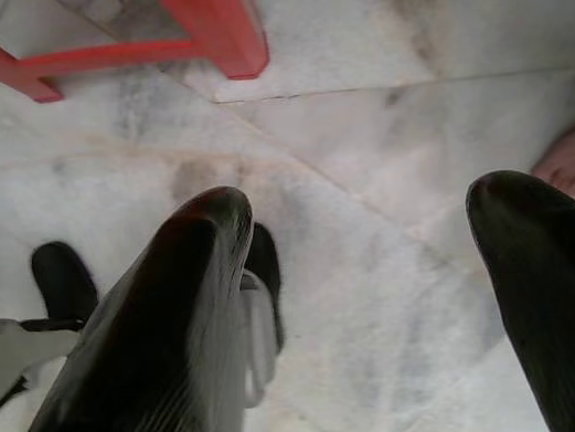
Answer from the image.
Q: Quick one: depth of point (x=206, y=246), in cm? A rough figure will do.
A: 7 centimetres.
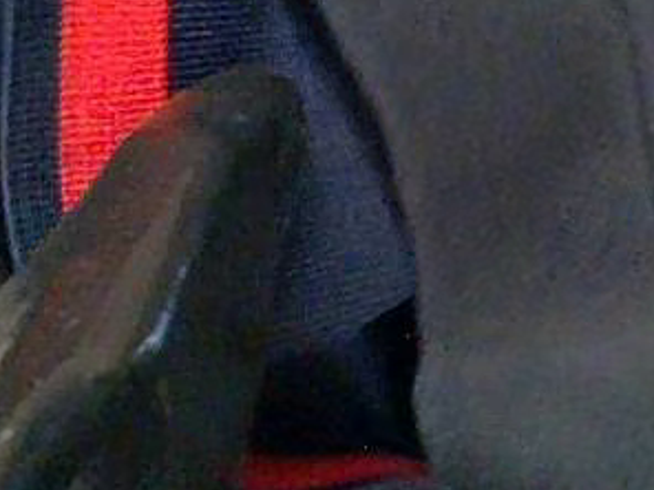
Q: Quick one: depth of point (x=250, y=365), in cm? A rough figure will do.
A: 8 centimetres.
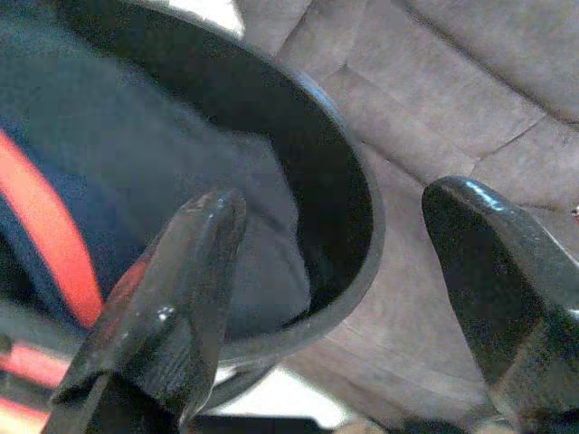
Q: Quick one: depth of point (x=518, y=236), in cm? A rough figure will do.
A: 7 centimetres.
